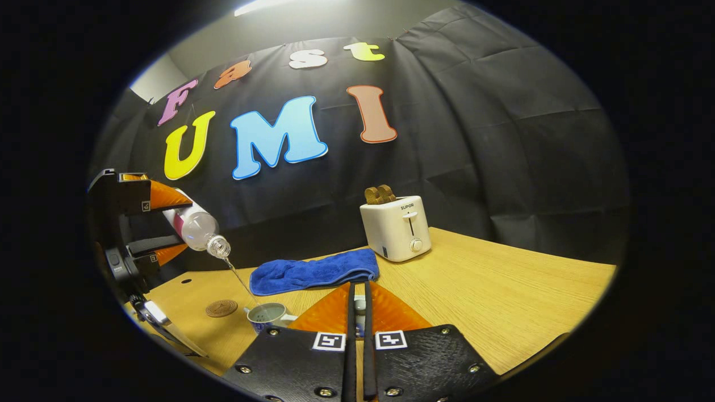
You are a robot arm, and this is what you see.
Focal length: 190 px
I'd like the distance from the camera to the blue towel at (314, 270).
~16.1 in
Depth of the surface at (251, 213) from the viewer?
~22.3 in
I'd like to know the distance between the blue towel at (314, 270) and the white toaster at (396, 228).
~9.1 in
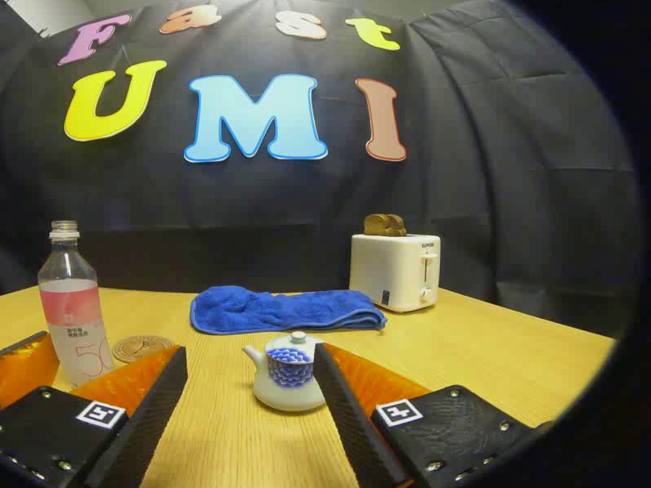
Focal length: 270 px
I'd like the distance from the camera to the blue cloth at (285, 311).
~17.4 in
Depth of the surface at (349, 191) from the viewer?
~27.9 in
I'd like to know the distance between the toaster at (395, 270) and the blue cloth at (285, 311).
~8.9 in
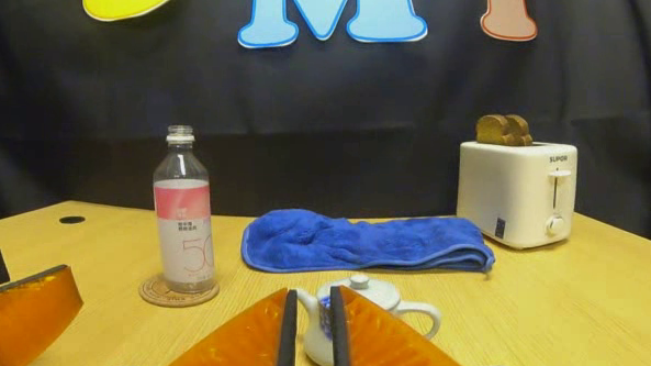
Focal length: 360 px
I'd like the distance from the camera to the small white teapot at (318, 341).
~8.9 in
Depth of the blue towel at (368, 242) from the viewer?
~18.5 in
I'd like to know the distance between the surface at (517, 150) and the blue towel at (368, 242).
~10.1 in
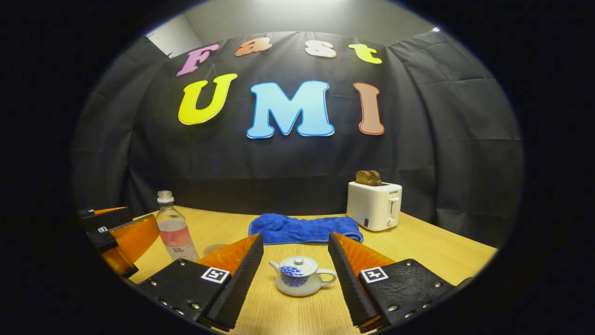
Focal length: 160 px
I'd like the distance from the camera to the surface at (268, 155).
~24.3 in
Depth of the white toaster at (374, 205) from the viewer?
~16.0 in
I'd like to know the distance between the bottle at (173, 227) and the blue towel at (305, 228).
~14.2 in
